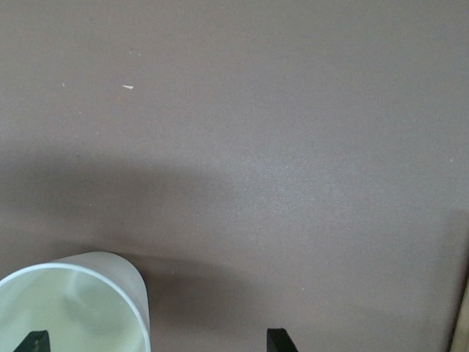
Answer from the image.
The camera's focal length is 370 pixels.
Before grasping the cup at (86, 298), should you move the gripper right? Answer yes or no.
no
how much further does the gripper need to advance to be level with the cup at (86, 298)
2.4 inches
